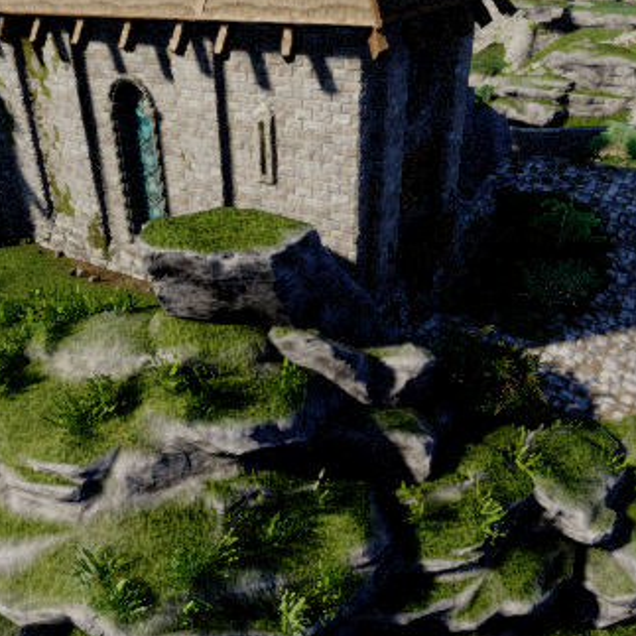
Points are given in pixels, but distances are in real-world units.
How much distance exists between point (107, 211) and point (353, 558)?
33.4 ft

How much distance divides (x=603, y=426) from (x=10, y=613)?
11613 millimetres

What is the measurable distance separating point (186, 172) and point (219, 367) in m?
5.14

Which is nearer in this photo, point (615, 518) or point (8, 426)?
point (8, 426)

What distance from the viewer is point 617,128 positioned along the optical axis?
889 inches

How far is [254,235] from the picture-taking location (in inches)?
382

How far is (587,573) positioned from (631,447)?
2769mm

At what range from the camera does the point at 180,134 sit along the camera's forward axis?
12.8 meters

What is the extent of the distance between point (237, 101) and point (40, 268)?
7189 millimetres

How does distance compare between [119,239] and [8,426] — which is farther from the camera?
[119,239]

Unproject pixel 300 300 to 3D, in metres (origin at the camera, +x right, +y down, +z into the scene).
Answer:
(-0.34, -0.31, 10.54)

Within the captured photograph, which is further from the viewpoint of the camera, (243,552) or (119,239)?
(119,239)

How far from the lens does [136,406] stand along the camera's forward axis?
381 inches

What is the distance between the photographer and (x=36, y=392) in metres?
10.0

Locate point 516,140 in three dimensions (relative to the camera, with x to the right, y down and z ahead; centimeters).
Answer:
(735, -668, 2391)

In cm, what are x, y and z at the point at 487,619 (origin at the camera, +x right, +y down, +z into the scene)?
(271, 489, 1075)

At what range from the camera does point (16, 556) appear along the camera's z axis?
9.22 metres

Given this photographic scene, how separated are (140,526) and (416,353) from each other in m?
5.36

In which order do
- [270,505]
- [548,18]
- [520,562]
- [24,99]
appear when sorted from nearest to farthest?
[270,505]
[520,562]
[24,99]
[548,18]

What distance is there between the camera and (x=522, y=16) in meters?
39.4

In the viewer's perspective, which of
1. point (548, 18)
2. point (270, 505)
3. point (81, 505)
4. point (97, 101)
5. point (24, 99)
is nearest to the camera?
point (81, 505)

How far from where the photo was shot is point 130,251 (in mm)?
15223

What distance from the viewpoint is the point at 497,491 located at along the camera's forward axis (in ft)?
37.3
